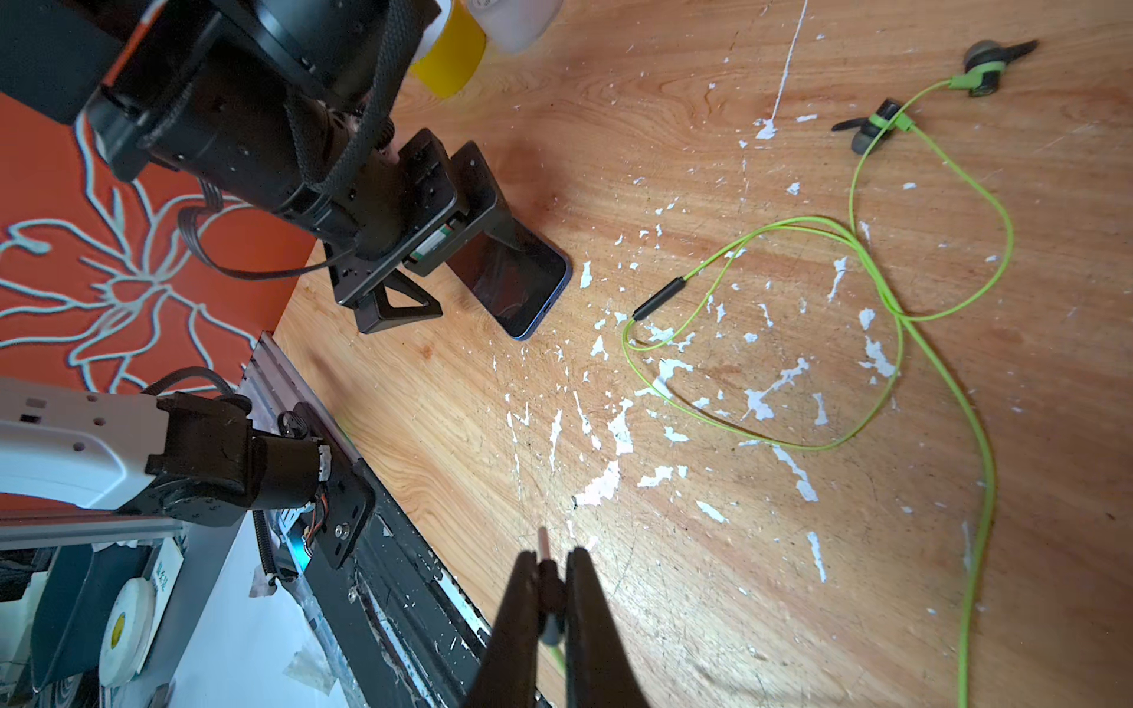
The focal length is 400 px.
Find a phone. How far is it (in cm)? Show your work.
Pixel: (517, 281)
Edges: (481, 304), (551, 243)
Apparent size = √((551 - 481)² + (304 - 243)²) = 93 px
True size ≈ 7.5 cm
Depth = focal length × true size / apparent size = 400 × 7.5 / 93 = 32.3 cm
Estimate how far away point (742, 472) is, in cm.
20.4
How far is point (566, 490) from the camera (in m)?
0.258
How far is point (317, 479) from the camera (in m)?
0.392
